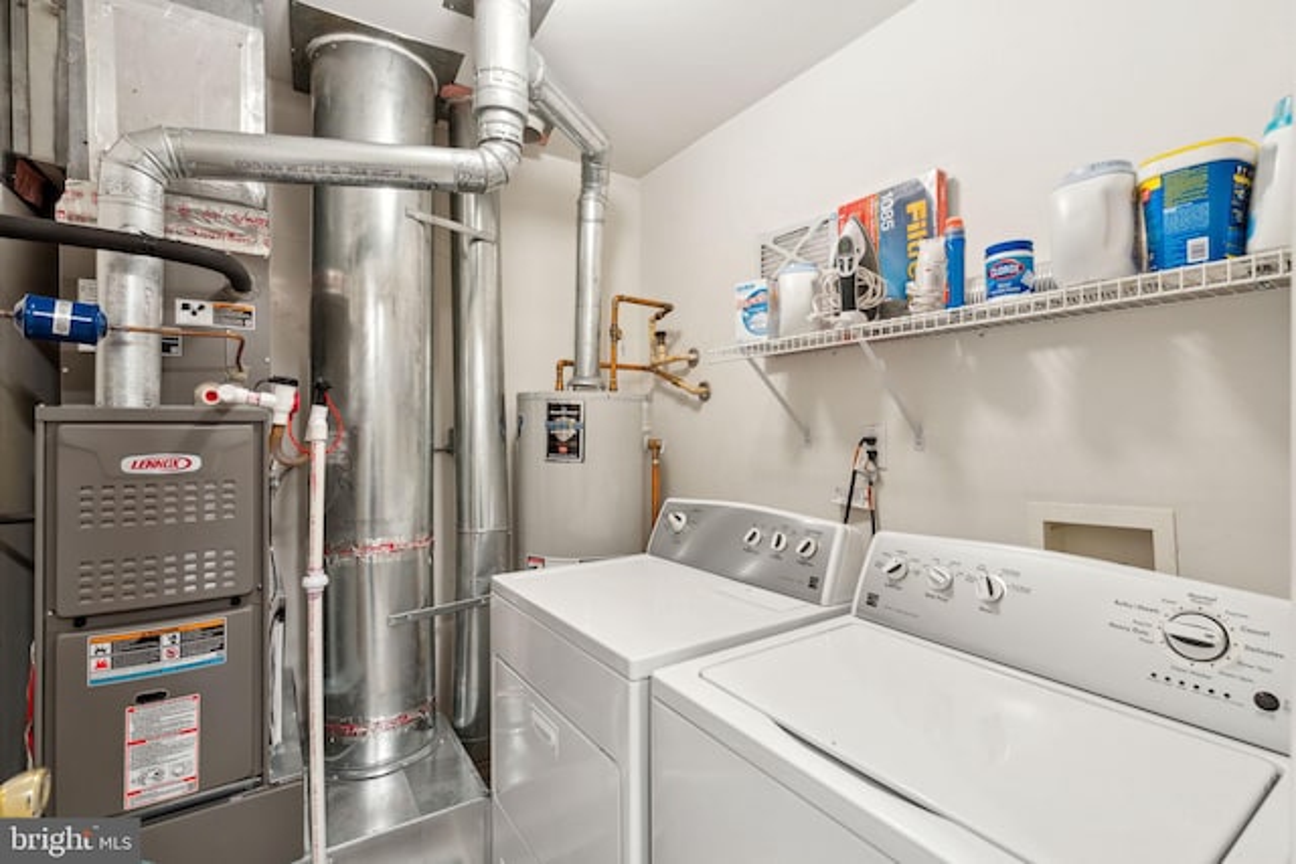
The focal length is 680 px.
distance the plastic bucket on shelf near column 1197, row 201 to the white detergent jug near column 1274, row 183 (metres): 0.090
the white detergent jug near column 1274, row 183 depth (from camera) (metres): 1.017
the white detergent jug near column 1274, row 183 len (metres): 0.230
distance from camera to the plastic bucket on shelf near column 1197, row 201 (metres): 1.079
